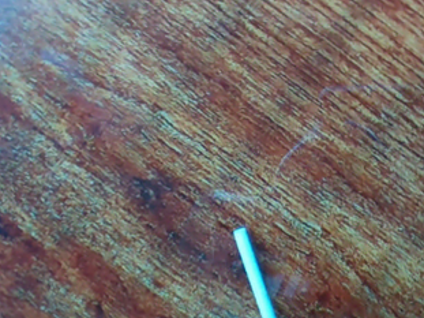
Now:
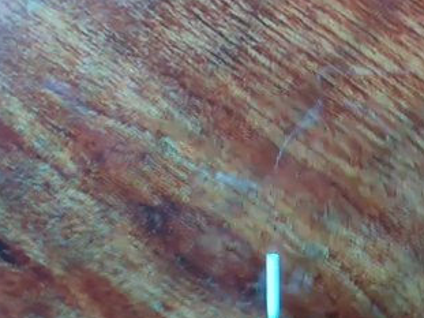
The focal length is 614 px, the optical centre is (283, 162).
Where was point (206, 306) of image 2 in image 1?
[197, 283]
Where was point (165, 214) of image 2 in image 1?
[159, 189]
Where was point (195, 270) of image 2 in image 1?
[187, 247]
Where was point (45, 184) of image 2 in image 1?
[40, 156]
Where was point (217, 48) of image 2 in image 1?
[215, 22]
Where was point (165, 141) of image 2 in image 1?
[161, 114]
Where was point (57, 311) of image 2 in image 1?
[47, 286]
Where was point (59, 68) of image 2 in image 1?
[58, 40]
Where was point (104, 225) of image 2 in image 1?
[98, 199]
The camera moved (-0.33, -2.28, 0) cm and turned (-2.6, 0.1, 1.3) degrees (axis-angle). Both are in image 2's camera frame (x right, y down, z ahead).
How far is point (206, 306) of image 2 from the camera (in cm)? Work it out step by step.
Match in image 1: (197, 283)
Lens distortion: small
With the camera's turn undone = (197, 283) rotated by (2.6, -0.1, -1.3) degrees = (199, 256)
Shift in y = 256 - 306 = -50 px
Pixels from centre = 256 - 162 = 94 px
Depth = (focal length * move down - pixels from centre * move ahead) / shift = (614 * (-2.28) - 94 * 0) / (-50) = (-1399.92 - 0) / (-50) = -1399.92 / (-50) = 28.0 cm
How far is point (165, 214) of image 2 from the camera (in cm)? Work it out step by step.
Match in image 1: (159, 189)
Lens distortion: small
With the camera's turn undone = (159, 189) rotated by (2.6, -0.1, -1.3) degrees = (158, 164)
Shift in y = 164 - 214 = -50 px
Pixels from centre = 164 - 162 = 2 px
Depth = (focal length * move down - pixels from centre * move ahead) / shift = (614 * (-2.28) - 2 * 0) / (-50) = (-1399.92 - 0) / (-50) = -1399.92 / (-50) = 28.0 cm
